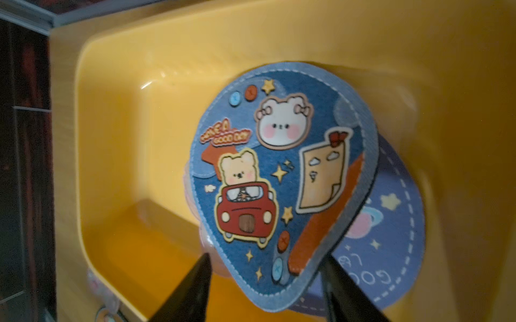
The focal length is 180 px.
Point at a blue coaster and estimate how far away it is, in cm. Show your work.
Pixel: (283, 153)
Opposite edges: (219, 254), (338, 78)
Apparent size = sqrt((338 - 219)^2 + (254 - 78)^2) = 212 px
Real size: about 17.7 cm
Distance = focal length * real size / apparent size = 180 * 17.7 / 212 = 15.0 cm
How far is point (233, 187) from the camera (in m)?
0.170
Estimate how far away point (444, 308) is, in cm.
12.6
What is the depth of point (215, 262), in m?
0.205
